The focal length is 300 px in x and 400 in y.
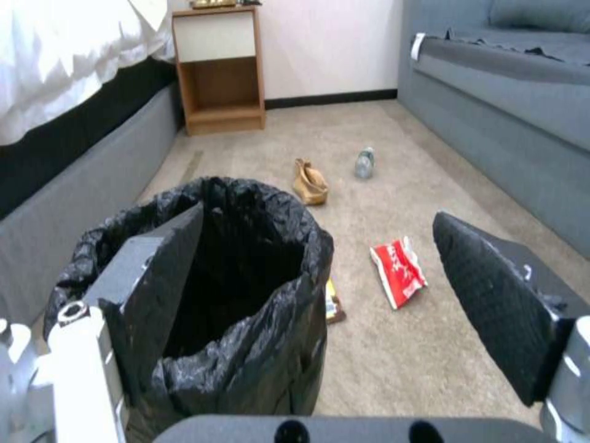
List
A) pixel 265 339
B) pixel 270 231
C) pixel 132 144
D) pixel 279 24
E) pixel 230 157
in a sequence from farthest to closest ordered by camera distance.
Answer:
pixel 279 24 → pixel 230 157 → pixel 132 144 → pixel 270 231 → pixel 265 339

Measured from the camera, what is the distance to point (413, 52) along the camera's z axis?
1508 millimetres

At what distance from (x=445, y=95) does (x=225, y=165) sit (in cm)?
95.6

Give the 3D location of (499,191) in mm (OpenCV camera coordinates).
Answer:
(665, -72, 971)

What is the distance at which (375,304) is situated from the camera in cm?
64.5

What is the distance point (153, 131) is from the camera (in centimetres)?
123.7

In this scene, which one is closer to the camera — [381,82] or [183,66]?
[183,66]

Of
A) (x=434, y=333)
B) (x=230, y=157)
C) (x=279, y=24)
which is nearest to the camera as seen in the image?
(x=434, y=333)

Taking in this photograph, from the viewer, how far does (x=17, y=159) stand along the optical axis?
0.627 m

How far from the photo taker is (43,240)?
0.664m

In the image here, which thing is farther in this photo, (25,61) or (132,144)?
(132,144)

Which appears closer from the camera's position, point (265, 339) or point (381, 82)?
point (265, 339)

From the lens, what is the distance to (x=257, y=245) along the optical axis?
1.413 feet

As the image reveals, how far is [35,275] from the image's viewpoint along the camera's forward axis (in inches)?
25.17

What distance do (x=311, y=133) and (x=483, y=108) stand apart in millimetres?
738

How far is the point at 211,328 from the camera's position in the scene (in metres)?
0.480

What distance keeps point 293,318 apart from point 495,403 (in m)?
0.431

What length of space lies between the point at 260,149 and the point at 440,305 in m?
0.946

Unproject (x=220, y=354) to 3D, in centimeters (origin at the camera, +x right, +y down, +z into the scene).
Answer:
(-5.1, 6.9, 20.7)

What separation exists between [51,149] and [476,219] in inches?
44.41

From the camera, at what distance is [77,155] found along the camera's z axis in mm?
816

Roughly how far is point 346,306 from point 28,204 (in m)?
0.703

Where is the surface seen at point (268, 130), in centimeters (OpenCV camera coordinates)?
(-13.8, -35.1, 157.2)
